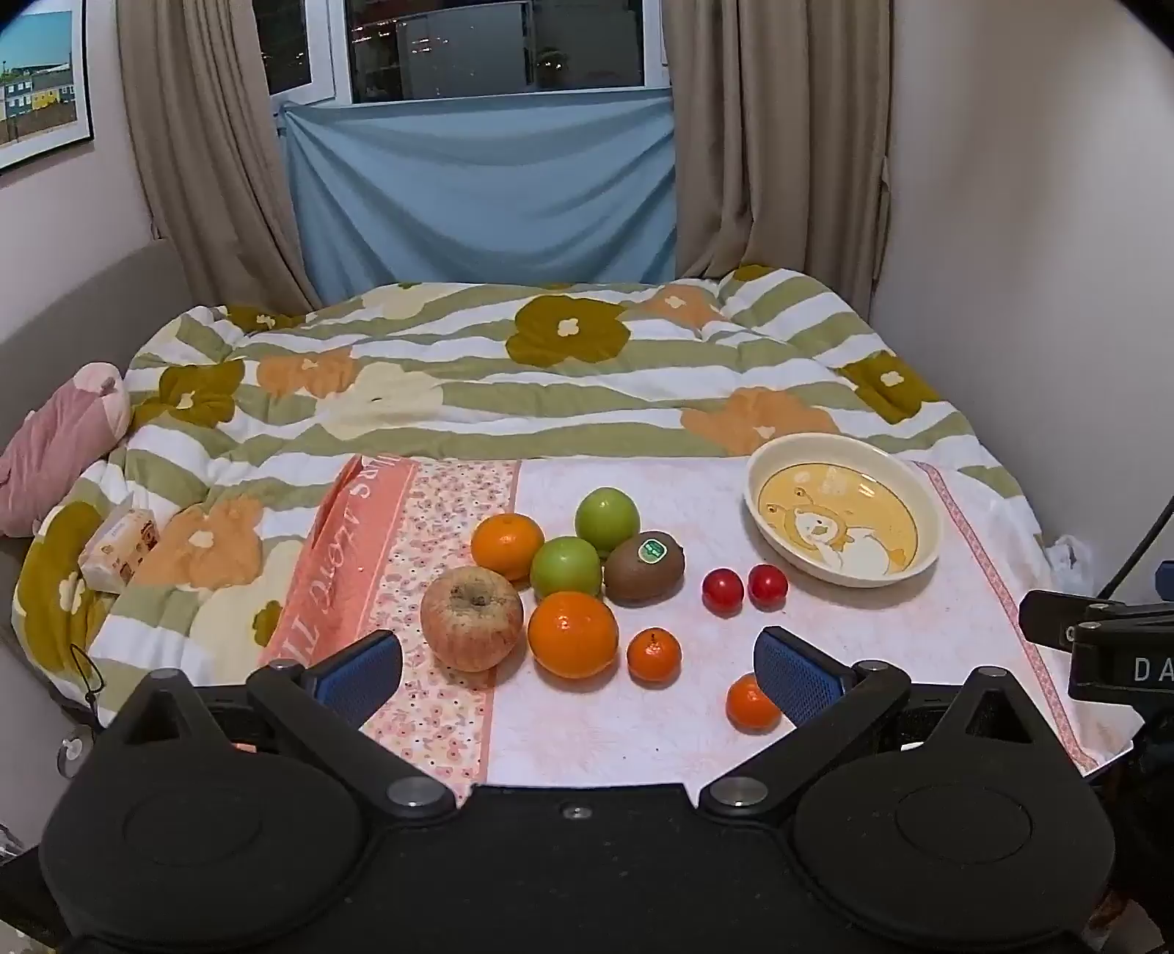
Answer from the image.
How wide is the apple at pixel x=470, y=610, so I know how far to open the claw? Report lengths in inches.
2.7 inches.
